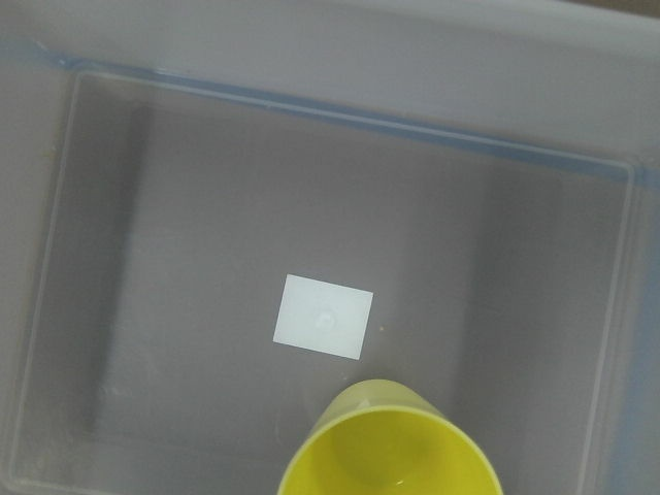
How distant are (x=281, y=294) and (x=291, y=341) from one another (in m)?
0.03

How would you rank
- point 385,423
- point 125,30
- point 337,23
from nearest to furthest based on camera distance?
point 337,23 < point 125,30 < point 385,423

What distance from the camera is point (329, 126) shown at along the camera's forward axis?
247mm

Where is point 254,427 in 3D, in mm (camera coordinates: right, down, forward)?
(-39, 90, 245)

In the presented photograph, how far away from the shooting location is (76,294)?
0.24m

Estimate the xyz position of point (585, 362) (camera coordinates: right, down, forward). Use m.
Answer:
(0.132, 0.058, 0.248)

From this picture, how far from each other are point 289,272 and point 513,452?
0.15 meters

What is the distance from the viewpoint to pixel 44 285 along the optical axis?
24.4cm

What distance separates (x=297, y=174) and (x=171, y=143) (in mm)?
66

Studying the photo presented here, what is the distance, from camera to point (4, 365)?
24.1 centimetres

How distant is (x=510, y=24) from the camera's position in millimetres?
154

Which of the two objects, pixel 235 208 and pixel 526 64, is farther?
pixel 235 208

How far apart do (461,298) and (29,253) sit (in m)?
0.22

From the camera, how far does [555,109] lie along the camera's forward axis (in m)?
0.21

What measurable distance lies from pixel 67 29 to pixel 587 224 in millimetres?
272

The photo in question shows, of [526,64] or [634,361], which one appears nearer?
[526,64]

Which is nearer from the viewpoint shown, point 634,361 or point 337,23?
point 337,23

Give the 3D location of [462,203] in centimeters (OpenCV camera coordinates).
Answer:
(6.8, -2.4, 24.8)

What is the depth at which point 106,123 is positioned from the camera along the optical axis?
9.65 inches

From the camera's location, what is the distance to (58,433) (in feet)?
0.80

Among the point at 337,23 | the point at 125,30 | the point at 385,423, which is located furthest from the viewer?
the point at 385,423

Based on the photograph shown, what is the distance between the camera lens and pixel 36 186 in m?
0.24

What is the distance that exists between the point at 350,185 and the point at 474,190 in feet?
0.21
